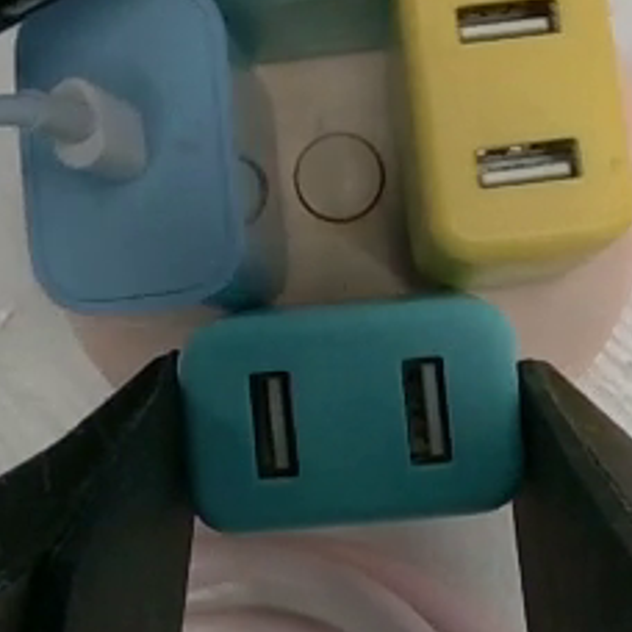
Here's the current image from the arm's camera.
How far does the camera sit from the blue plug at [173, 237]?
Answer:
roughly 5.4 in
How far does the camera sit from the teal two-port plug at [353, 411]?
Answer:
roughly 5.1 in
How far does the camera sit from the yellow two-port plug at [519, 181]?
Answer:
roughly 5.5 in
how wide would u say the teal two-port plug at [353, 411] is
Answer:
roughly 1.0 in
